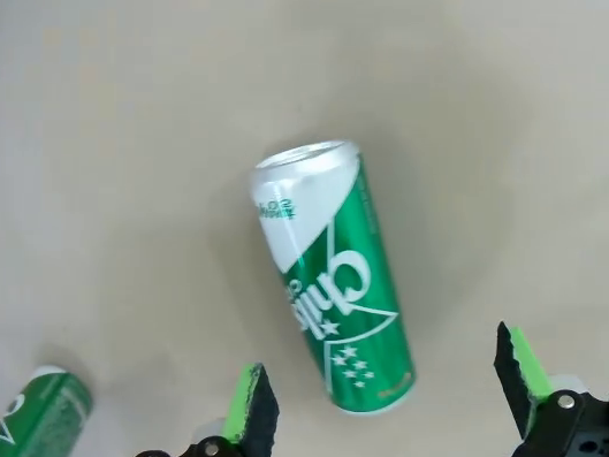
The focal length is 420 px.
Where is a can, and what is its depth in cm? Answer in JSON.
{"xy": [311, 195], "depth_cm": 16.9}
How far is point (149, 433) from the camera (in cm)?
26.1
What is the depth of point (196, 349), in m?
0.240
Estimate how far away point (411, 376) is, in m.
0.223
